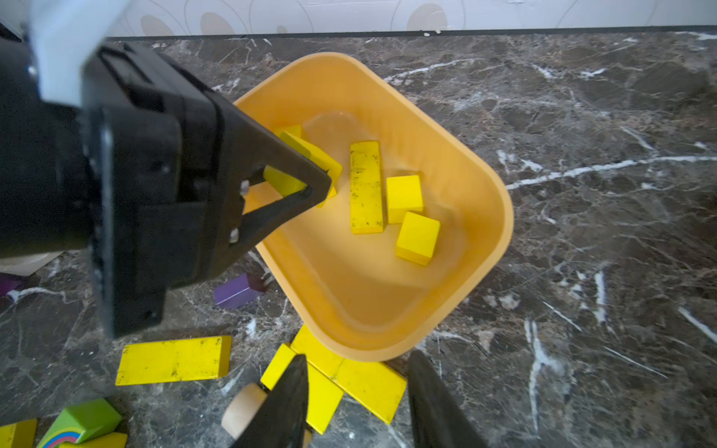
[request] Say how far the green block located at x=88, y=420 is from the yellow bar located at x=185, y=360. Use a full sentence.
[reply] The distance of the green block located at x=88, y=420 from the yellow bar located at x=185, y=360 is about 7.3 centimeters.
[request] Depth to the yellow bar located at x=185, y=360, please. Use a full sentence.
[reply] From where the picture was taken, the yellow bar located at x=185, y=360 is about 20.7 centimeters away.
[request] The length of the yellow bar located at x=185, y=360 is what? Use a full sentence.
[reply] Measured along its longest side, the yellow bar located at x=185, y=360 is about 9.2 centimeters.
